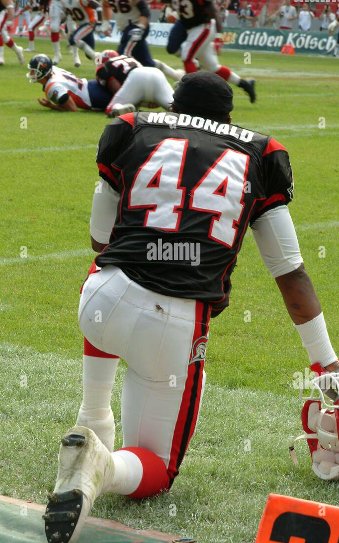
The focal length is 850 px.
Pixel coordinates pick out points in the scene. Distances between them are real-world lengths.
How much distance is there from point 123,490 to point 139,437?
0.19 m

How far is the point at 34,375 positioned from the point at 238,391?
931mm

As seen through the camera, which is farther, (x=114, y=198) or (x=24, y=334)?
(x=24, y=334)

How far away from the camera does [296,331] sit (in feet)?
15.2

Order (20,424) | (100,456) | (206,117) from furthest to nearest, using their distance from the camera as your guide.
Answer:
(20,424) > (206,117) > (100,456)

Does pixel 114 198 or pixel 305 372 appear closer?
pixel 114 198

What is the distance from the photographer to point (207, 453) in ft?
10.6

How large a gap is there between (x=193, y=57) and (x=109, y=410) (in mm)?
10012

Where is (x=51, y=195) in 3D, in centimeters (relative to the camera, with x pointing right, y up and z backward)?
(-101, 65, -731)

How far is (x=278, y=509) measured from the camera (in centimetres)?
218

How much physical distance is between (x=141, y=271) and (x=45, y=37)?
2548 cm

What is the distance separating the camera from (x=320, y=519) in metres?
2.12

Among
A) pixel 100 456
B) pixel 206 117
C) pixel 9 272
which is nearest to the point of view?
pixel 100 456

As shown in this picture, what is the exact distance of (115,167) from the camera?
111 inches

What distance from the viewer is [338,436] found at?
9.42ft

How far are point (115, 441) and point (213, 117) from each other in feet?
4.31

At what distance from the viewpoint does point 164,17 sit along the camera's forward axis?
2660cm

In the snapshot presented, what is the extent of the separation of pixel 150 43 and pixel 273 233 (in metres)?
24.0

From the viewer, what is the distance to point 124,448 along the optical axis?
9.08 ft

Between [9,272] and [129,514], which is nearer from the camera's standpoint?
[129,514]

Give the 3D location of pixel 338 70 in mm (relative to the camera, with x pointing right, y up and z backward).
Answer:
(3922, 4684, -19754)

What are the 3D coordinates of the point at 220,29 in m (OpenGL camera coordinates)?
(0.74, 3.47, -12.19)

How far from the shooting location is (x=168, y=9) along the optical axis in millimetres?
25772
